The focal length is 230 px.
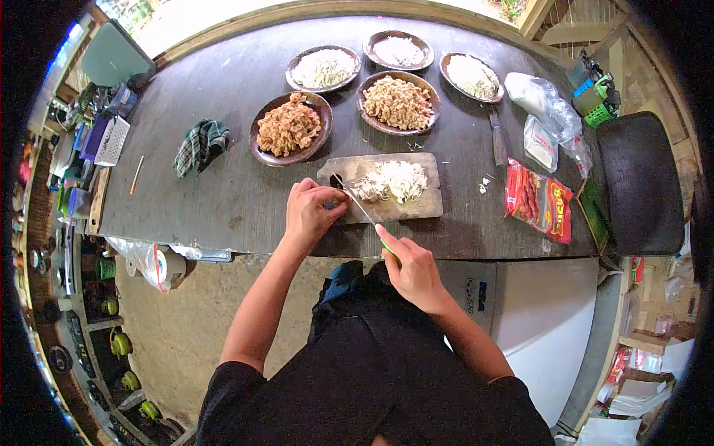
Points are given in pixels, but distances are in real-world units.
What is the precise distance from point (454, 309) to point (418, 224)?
0.596ft

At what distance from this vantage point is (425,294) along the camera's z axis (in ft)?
1.10

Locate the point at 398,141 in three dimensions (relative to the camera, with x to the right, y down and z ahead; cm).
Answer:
(8.1, -19.1, 45.3)

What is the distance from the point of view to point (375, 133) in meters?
0.45

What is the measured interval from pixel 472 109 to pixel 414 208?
319 mm

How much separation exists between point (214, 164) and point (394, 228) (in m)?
0.45

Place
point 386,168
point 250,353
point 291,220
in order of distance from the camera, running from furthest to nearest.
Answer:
1. point 386,168
2. point 291,220
3. point 250,353

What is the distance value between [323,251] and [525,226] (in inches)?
18.31

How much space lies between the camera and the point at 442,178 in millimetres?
445

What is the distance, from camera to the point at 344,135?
1.490ft

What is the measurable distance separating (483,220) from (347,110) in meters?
0.38

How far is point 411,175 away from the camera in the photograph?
0.41 meters

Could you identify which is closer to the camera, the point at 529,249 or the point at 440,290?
the point at 440,290

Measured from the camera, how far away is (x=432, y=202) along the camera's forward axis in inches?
16.61

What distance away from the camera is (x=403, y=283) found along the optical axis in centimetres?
34.7

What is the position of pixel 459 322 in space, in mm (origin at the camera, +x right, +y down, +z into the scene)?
(159, 145, 322)

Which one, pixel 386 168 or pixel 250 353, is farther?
pixel 386 168

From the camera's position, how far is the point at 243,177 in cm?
45.0

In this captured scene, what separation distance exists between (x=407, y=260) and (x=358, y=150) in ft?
0.82

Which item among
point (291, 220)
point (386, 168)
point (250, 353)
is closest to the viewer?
point (250, 353)

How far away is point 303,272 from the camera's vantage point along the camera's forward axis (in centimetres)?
139.3

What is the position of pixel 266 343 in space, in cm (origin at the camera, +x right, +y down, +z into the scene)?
(-15.1, 17.9, 31.0)
